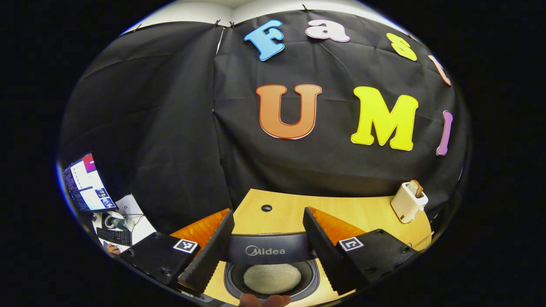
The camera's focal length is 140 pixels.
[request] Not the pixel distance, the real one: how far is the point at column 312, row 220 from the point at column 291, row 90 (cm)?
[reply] 60.4 cm
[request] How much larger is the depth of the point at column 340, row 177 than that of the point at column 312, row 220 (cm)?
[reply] 47.4 cm
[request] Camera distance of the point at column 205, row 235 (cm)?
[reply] 8.1 cm
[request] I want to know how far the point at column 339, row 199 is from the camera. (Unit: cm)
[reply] 61.7 cm
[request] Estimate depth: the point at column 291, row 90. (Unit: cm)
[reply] 56.3 cm
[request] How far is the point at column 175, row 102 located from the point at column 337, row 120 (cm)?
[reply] 78.7 cm
